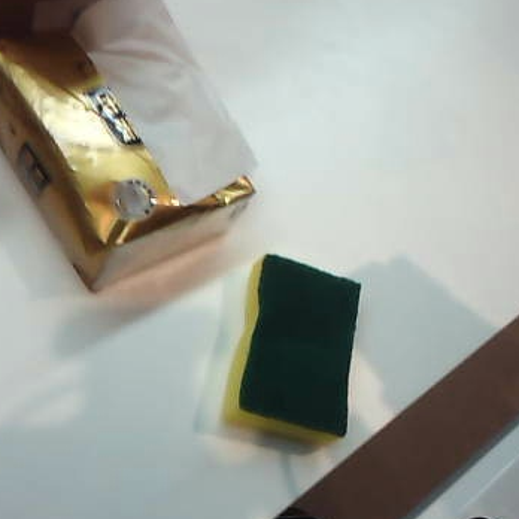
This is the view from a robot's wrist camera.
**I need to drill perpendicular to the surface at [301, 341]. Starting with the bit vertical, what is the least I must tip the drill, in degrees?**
4

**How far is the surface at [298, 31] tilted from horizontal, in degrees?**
0

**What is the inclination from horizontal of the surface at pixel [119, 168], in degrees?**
13

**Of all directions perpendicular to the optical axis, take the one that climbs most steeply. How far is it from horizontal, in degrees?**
33

